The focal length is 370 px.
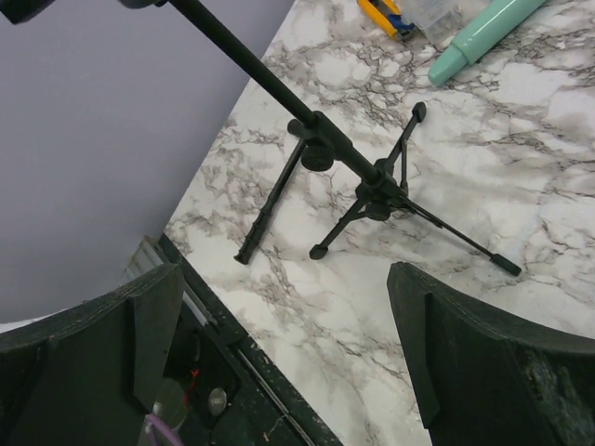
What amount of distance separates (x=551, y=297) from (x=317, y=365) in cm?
21.1

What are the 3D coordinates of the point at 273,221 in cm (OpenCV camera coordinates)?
(-3.4, -0.4, 47.6)

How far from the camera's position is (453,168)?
341mm

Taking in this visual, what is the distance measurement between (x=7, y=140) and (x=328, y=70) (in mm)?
463

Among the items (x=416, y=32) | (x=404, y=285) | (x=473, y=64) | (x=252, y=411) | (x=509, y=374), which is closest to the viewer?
(x=509, y=374)

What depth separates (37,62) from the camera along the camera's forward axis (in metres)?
0.497

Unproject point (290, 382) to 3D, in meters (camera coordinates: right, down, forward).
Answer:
(-0.010, 0.162, 0.374)

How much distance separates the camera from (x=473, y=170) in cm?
32.7

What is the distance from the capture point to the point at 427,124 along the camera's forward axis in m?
0.376

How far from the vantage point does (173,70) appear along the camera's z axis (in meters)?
0.602

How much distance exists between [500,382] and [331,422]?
0.994 feet

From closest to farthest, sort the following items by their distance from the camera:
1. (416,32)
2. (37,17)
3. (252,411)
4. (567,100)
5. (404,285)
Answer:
1. (404,285)
2. (567,100)
3. (252,411)
4. (416,32)
5. (37,17)

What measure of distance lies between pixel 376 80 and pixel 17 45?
0.474m

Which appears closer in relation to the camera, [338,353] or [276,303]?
[338,353]

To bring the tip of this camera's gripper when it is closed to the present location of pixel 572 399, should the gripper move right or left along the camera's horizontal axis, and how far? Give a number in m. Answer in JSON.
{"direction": "right", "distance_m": 0.047}

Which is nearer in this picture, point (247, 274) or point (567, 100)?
point (567, 100)

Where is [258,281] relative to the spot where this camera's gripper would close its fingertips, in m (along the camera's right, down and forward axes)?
(-0.045, 0.050, 0.306)

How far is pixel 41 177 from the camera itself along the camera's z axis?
54.8 cm

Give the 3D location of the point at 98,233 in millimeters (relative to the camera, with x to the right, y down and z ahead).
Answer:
(-351, 15, 630)

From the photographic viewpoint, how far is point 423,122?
37.9 centimetres

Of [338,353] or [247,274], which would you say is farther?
[247,274]

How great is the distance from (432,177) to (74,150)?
1.730ft

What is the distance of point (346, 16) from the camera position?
52.7 cm

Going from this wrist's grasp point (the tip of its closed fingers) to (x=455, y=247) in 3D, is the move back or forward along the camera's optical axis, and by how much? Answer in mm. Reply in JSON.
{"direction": "forward", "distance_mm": 165}

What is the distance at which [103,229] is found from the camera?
2.074 feet

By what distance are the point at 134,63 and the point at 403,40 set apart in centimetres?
40.5

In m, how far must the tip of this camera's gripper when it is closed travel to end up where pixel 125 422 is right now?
0.074
